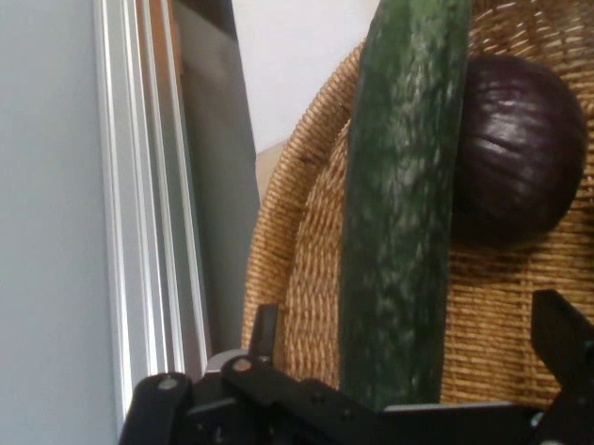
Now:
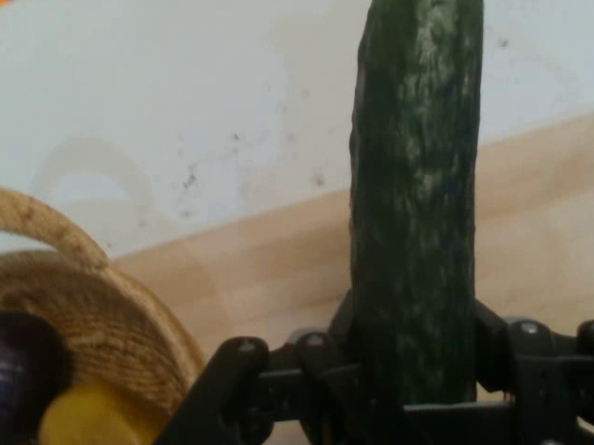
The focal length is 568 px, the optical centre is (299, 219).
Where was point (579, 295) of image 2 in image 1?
out of view
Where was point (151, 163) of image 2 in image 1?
out of view
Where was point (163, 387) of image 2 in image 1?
out of view
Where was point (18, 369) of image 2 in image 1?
[539, 106]
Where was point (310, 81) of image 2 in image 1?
out of view
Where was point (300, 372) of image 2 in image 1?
on the gripper
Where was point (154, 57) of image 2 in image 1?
out of view
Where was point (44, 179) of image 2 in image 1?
out of view
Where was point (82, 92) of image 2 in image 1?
out of view
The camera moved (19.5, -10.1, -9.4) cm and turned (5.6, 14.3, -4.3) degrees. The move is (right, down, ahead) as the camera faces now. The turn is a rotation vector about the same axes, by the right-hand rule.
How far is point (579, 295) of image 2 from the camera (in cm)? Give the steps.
In image 1: out of view, so can't triangulate
Estimated depth ≈ 30.9 cm
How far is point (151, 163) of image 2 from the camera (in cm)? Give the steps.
In image 1: out of view, so can't triangulate
Estimated depth ≈ 41.1 cm
